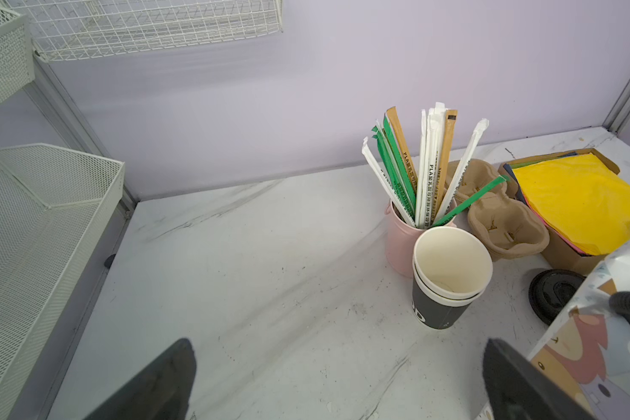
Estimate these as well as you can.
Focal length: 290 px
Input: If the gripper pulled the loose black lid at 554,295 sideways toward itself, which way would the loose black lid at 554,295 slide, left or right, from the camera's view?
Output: left
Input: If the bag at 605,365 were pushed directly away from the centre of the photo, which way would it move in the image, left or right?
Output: right
